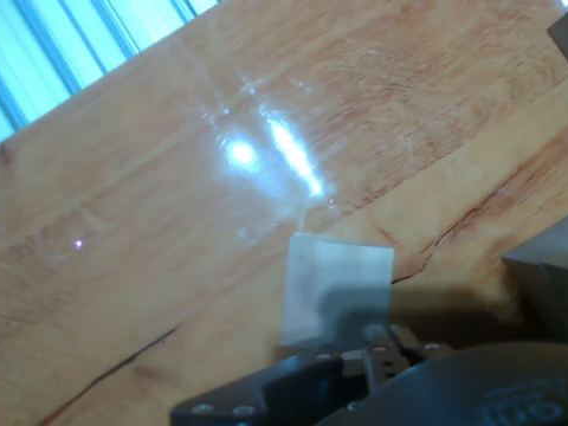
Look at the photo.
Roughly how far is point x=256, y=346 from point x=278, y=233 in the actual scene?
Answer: About 7.6 centimetres, straight-line.
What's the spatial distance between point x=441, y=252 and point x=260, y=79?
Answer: About 16.6 centimetres.
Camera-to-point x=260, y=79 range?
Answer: That's 35.7 centimetres.
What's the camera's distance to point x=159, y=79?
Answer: It's 35.9 centimetres away.
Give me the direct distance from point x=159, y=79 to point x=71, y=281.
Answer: ~14.6 centimetres
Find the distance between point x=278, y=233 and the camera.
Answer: 35.5 centimetres, roughly.
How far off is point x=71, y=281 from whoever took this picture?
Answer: That's 36.0 centimetres.
